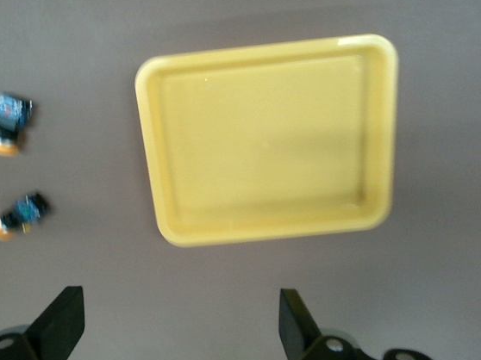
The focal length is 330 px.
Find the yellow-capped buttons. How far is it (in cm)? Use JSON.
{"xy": [8, 122], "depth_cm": 44.6}
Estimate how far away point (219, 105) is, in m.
0.462
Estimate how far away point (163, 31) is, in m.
0.436
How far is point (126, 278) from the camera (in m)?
0.543
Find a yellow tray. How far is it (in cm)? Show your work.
Location: (156, 183)
Opposite edges: (146, 155), (395, 128)
Span in the image = sqrt((395 - 146)^2 + (155 - 128)^2) = 250 px
Physical span: about 33.8 cm
Depth = focal length * physical span / span in the image = 330 * 33.8 / 250 = 44.6 cm
